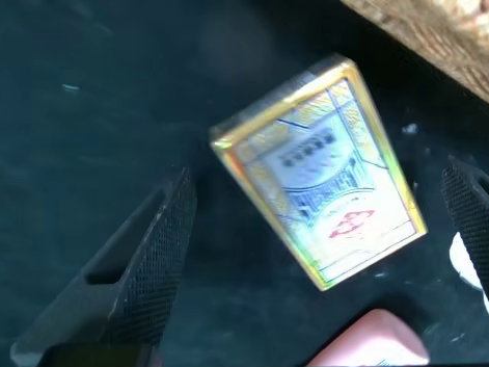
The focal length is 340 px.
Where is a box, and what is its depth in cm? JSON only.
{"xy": [303, 150], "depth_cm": 13.4}
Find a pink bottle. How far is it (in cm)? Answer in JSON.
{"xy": [379, 342], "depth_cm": 18.9}
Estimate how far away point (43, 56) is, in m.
0.118
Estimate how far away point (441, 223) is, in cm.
18.8
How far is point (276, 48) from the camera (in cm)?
13.2
